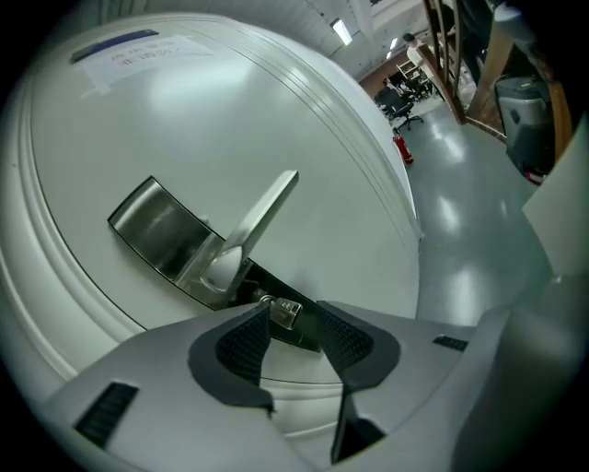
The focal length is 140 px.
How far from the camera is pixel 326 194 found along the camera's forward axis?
0.910ft

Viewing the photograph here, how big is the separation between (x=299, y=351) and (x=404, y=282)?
1.853ft

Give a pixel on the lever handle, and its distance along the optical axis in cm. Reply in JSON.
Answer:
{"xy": [261, 217], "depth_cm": 11.2}

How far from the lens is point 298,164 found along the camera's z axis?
0.247 m

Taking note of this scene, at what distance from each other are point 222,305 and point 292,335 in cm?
9.9

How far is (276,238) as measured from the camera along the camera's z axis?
0.624 feet

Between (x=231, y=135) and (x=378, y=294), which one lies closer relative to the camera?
(x=231, y=135)

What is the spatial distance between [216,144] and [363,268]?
1.231 feet

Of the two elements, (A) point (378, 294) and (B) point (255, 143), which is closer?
(B) point (255, 143)

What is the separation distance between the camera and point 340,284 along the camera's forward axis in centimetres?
24.7

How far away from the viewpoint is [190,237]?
120 mm

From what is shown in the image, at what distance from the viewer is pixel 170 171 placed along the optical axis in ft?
0.401

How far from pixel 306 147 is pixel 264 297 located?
297 mm

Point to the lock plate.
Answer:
[161, 230]

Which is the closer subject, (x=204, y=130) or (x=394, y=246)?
(x=204, y=130)

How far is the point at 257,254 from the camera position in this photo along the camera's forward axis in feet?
0.554

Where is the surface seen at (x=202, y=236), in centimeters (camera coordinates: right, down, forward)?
(-9.5, 0.1, 12.7)

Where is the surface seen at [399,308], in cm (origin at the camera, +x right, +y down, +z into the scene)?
(40.4, 28.2, 42.3)

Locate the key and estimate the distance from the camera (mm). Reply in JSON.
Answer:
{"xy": [285, 310], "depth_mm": 126}

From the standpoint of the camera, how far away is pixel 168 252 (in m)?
0.105
